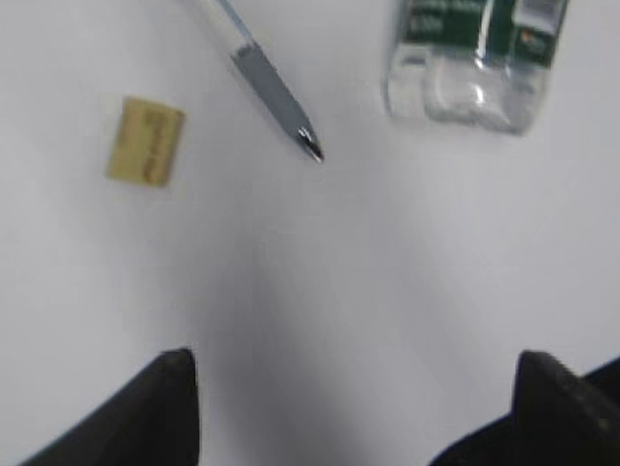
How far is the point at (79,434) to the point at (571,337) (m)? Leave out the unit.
0.279
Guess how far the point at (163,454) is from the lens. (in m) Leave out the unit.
0.103
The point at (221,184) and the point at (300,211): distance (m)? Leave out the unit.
0.035
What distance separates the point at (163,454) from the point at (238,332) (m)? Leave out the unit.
0.185
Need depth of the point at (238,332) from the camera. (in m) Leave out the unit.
0.288
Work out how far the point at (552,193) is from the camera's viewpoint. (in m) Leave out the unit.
0.302
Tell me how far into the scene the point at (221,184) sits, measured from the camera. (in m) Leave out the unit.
0.273
